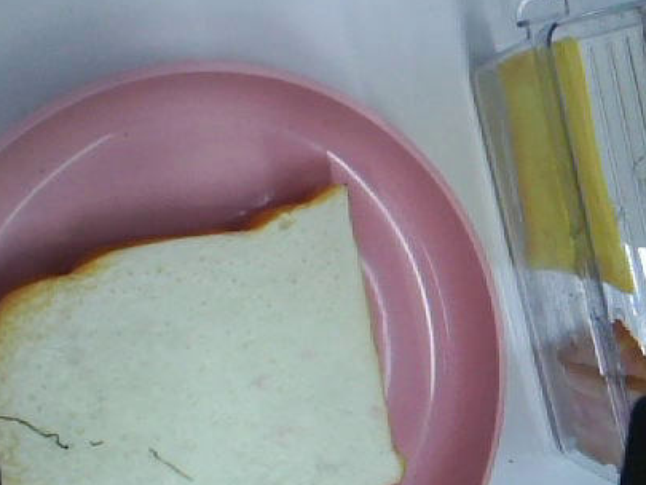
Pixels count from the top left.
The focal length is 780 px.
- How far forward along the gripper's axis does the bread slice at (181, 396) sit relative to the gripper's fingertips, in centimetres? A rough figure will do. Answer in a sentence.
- For the fingertips to be even with the bread slice at (181, 396), the arm must advance 11 cm.
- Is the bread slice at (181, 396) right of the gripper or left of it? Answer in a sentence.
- In the photo, the bread slice at (181, 396) is found to the left of the gripper.
